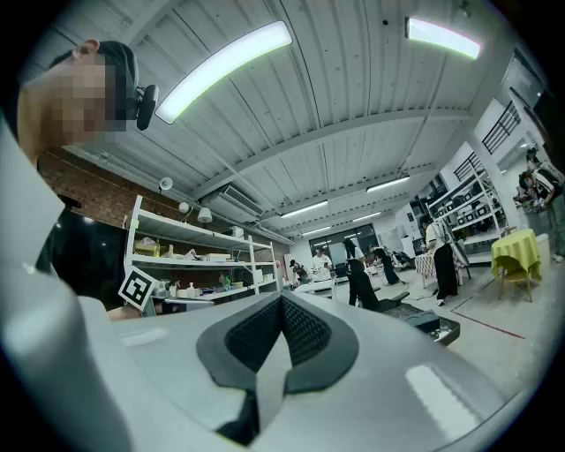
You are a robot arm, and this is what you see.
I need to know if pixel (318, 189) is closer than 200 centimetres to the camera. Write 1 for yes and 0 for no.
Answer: 0
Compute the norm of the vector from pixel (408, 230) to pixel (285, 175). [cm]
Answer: approx. 586.3 centimetres
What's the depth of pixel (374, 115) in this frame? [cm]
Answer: approx. 128.5 centimetres
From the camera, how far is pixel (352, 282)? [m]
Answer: approx. 1.469 metres
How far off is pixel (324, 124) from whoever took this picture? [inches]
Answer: approx. 58.5 inches
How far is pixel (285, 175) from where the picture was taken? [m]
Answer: approx. 2.414 metres
